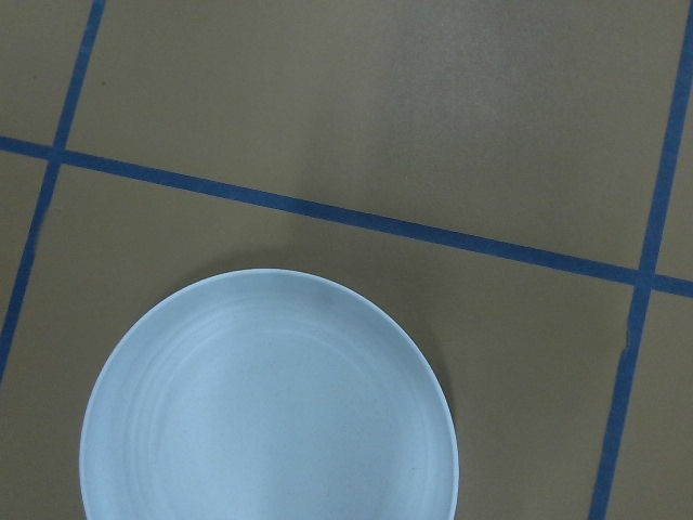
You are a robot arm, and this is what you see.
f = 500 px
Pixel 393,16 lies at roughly 34 centimetres from the camera.
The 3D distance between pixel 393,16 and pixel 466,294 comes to 19 centimetres.
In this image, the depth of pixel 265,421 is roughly 32 centimetres.
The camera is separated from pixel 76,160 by 35 centimetres.
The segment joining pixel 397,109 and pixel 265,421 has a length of 22 centimetres.
